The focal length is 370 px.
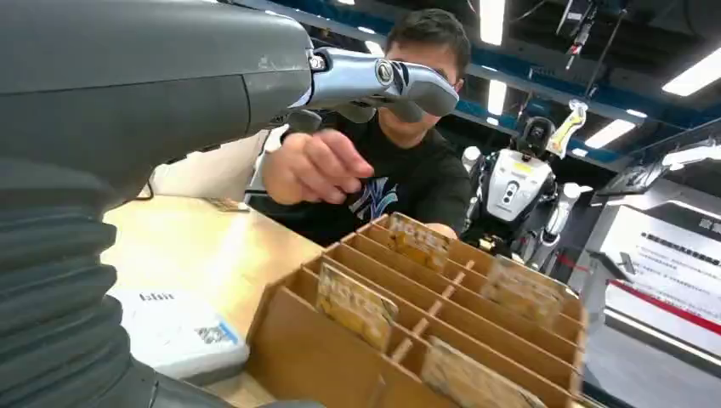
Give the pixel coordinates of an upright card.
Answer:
(355, 304)

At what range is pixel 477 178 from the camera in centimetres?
180.9

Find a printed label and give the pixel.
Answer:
[173,327]

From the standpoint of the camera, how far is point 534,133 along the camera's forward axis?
5.407ft

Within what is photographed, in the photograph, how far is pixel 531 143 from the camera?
5.335 ft
